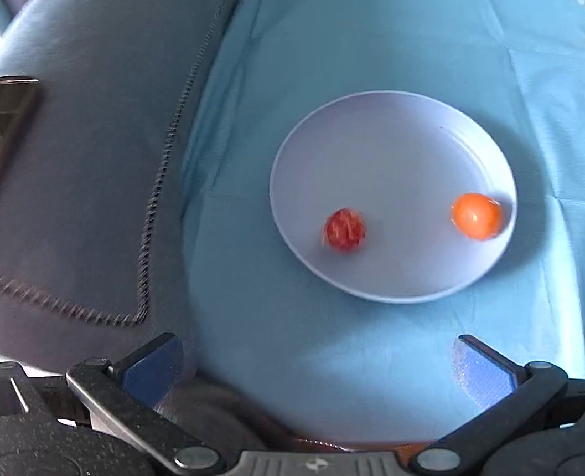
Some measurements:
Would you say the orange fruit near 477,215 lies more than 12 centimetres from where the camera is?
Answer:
Yes
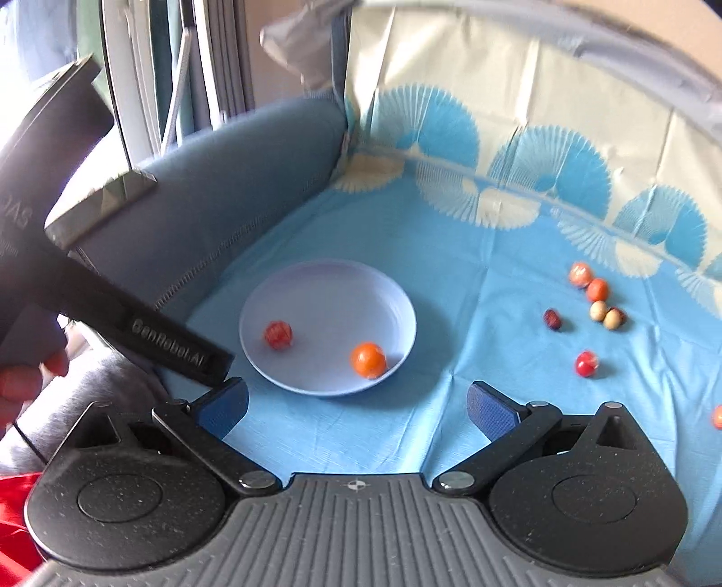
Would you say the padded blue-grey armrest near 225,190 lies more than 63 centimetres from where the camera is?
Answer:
No
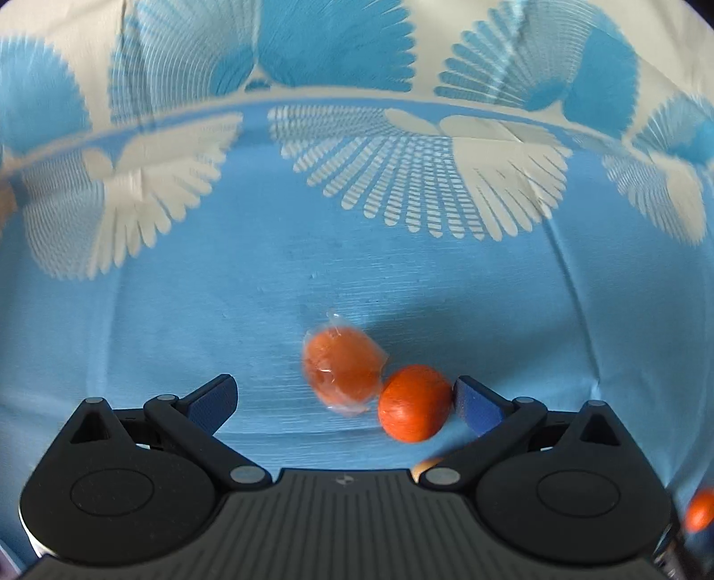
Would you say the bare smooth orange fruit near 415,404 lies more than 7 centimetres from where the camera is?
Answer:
Yes
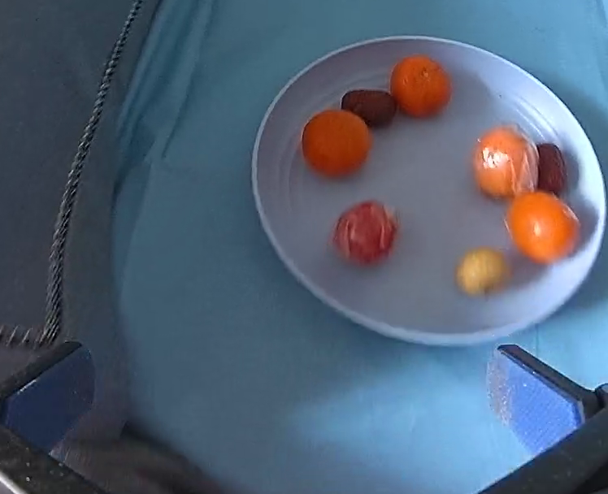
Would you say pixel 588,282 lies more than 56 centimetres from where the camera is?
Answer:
No
